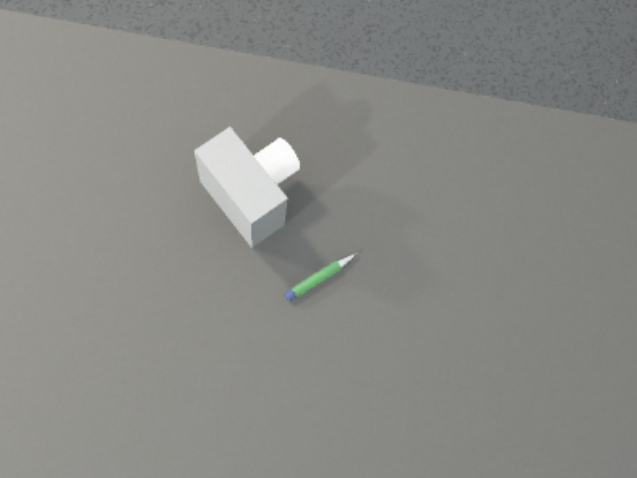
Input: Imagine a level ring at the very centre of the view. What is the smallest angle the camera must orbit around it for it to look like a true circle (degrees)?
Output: about 20 deg
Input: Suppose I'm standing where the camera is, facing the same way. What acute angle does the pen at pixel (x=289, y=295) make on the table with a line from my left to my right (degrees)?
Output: about 34 deg
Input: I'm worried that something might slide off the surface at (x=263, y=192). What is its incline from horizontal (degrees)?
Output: about 0 deg
